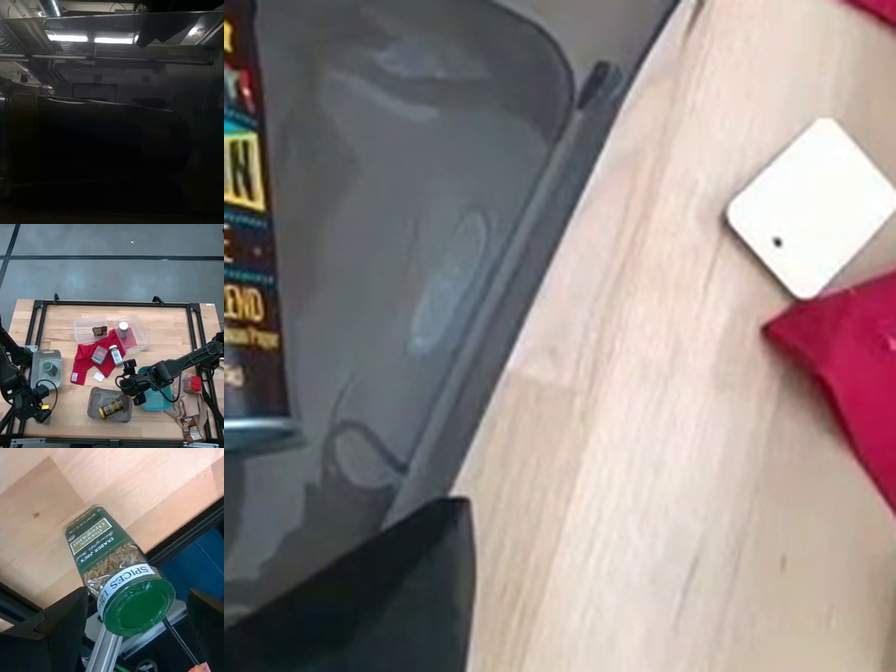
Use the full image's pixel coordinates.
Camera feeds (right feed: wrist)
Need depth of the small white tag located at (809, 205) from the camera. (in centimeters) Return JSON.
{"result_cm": 28.2}
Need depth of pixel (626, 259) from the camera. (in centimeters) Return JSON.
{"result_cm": 26.9}
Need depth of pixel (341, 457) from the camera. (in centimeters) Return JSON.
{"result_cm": 24.3}
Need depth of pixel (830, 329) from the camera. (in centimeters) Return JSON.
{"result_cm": 26.5}
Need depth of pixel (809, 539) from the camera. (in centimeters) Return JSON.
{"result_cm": 26.2}
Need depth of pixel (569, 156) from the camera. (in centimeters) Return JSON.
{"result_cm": 27.2}
